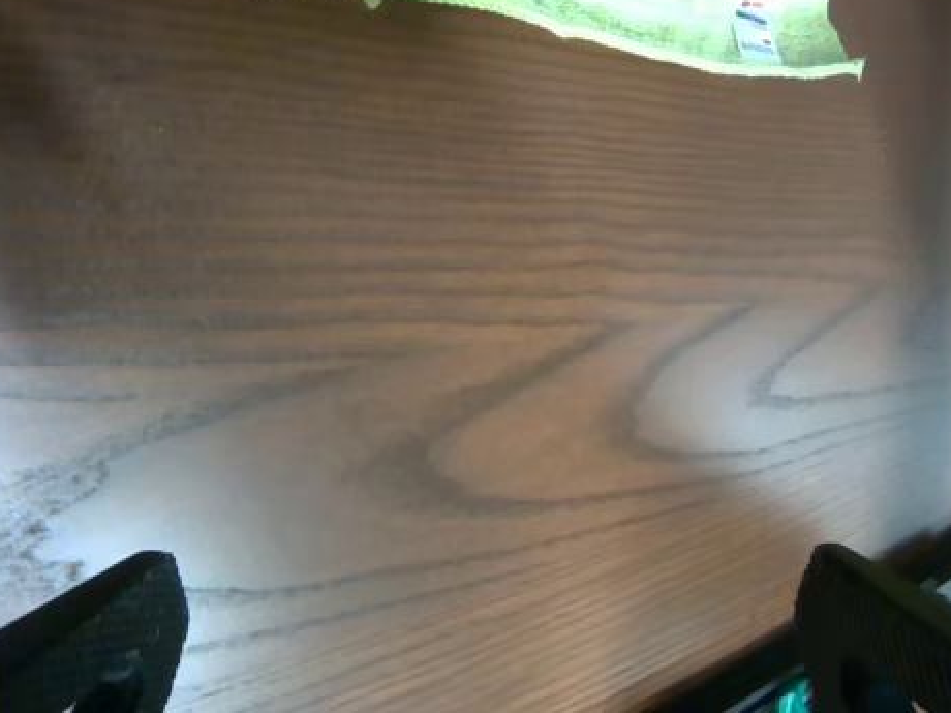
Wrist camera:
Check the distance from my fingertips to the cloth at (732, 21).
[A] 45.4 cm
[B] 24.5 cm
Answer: B
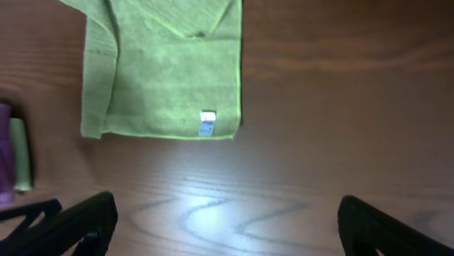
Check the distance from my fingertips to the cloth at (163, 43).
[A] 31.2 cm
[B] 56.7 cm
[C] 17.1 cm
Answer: A
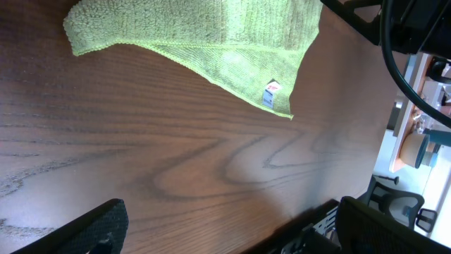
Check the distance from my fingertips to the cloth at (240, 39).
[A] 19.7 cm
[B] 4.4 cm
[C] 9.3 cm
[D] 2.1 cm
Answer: A
